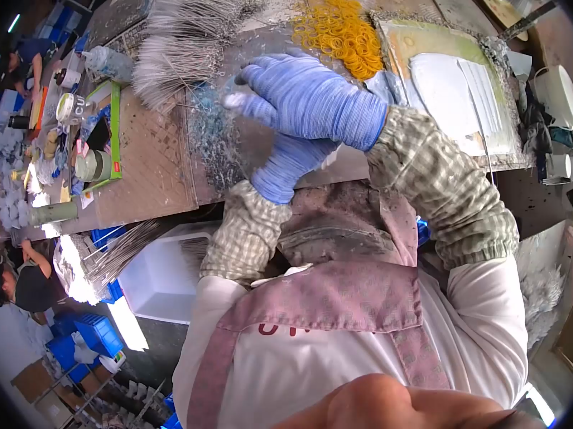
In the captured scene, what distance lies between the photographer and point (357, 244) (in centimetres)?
36.9

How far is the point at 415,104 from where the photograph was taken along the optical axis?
1.155 ft

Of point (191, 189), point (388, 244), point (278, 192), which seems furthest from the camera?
point (191, 189)

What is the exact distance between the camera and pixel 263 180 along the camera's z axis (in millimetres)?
286

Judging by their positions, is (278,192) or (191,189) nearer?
(278,192)

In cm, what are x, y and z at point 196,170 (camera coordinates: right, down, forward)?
(-19.9, -9.6, 45.1)

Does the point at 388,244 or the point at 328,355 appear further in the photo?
the point at 388,244

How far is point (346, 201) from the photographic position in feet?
1.561

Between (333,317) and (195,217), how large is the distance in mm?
744

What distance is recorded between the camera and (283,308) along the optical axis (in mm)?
228

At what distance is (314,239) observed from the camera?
1.268ft

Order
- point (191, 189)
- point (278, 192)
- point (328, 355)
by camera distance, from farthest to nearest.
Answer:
point (191, 189) > point (278, 192) > point (328, 355)

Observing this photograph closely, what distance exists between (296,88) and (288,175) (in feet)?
0.396

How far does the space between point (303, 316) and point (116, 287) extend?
1021 millimetres

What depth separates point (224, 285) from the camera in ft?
0.952

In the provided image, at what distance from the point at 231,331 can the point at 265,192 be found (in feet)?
0.587

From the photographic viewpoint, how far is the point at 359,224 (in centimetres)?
43.0

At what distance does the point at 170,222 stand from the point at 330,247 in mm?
645

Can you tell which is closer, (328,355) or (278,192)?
(328,355)

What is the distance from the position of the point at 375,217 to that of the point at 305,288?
0.880 ft

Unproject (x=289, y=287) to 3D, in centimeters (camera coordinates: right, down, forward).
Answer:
(0.3, 8.8, 25.5)

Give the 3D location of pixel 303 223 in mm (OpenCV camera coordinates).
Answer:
(37, 19, 473)

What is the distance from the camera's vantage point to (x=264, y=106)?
0.618 feet
